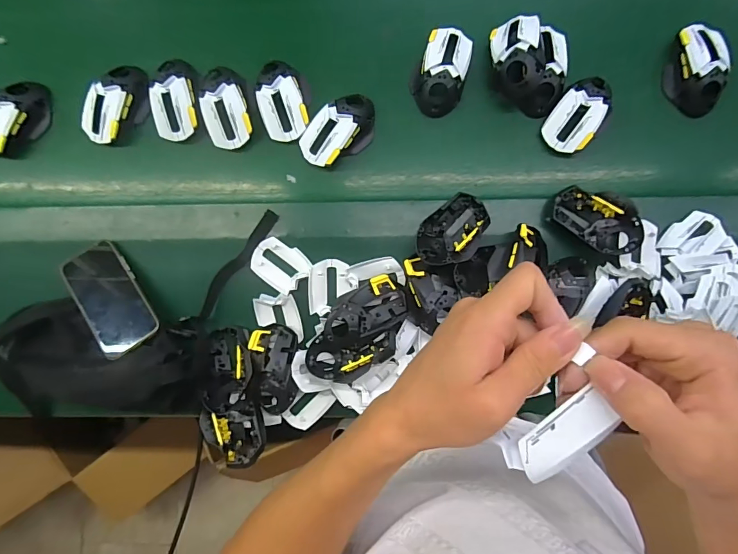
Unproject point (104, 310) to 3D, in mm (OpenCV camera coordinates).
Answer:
(-354, 44, 569)

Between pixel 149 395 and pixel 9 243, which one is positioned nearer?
pixel 149 395

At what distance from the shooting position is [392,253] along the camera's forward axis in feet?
1.917

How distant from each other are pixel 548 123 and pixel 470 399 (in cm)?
48.9

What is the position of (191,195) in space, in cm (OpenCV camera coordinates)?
(-25.5, -11.7, 60.7)

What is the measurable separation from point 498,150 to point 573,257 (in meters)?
0.181

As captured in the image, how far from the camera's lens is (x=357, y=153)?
59.6 cm

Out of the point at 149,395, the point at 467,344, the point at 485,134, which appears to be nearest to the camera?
the point at 467,344

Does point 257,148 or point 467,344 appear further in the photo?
point 257,148

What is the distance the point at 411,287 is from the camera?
0.540 m

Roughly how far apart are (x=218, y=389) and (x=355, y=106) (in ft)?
1.393

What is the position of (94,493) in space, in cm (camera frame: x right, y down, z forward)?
(-72.6, 57.4, 112.7)

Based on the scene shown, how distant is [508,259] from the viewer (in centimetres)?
52.2

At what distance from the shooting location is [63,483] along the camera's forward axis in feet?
3.680

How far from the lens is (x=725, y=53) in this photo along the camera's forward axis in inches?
21.42

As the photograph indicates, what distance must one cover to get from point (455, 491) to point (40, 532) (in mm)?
1486

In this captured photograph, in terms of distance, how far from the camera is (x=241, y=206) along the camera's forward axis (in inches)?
23.44

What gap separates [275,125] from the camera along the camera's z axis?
1.908 ft

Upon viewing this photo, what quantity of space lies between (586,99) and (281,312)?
0.501 metres

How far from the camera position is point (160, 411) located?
544 mm

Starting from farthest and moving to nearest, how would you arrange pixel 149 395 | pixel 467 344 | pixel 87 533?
1. pixel 87 533
2. pixel 149 395
3. pixel 467 344

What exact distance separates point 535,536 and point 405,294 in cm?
31.7

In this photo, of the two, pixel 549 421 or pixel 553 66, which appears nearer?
pixel 549 421
